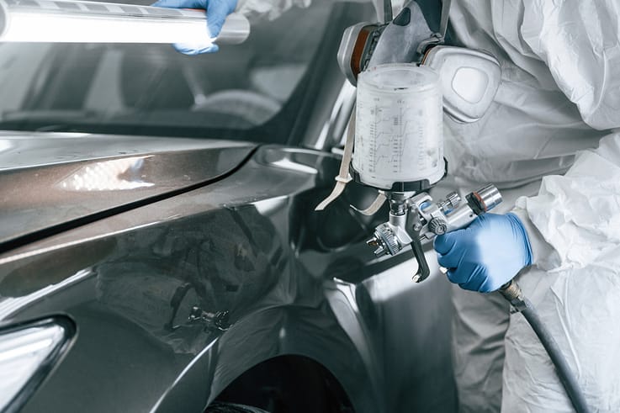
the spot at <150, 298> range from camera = 101cm
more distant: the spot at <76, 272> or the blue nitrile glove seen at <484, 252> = the blue nitrile glove seen at <484, 252>
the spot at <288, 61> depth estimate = 136cm
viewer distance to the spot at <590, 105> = 119cm
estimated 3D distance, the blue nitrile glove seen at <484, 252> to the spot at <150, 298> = 38cm
